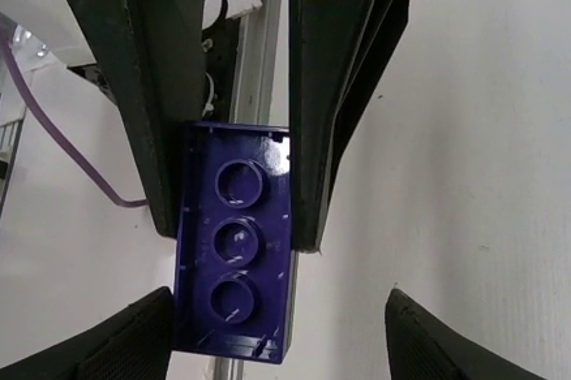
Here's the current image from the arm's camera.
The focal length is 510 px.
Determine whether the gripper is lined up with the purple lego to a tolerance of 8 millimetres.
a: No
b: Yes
a

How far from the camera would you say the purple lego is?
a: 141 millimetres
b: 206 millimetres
a

